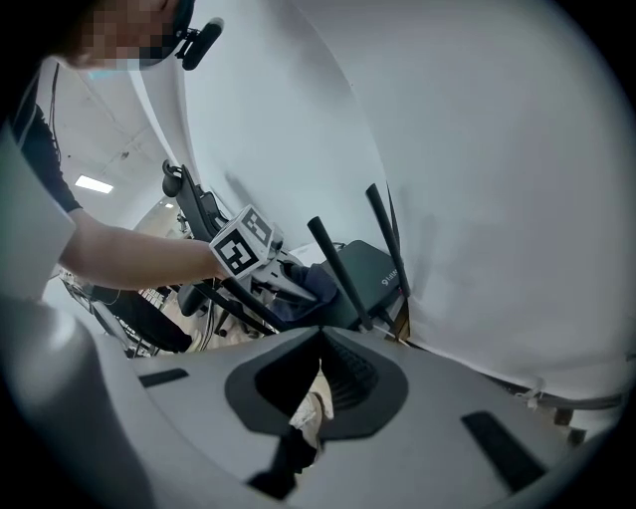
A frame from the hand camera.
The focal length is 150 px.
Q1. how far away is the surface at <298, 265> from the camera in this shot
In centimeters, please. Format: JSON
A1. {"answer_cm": 27.2}

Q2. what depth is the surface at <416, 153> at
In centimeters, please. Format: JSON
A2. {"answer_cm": 9.3}

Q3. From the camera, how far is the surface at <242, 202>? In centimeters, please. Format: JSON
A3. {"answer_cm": 111.5}

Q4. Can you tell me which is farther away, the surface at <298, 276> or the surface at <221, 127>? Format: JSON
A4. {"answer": "surface at <221, 127>"}

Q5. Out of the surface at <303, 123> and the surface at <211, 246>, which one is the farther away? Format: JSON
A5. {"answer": "surface at <303, 123>"}

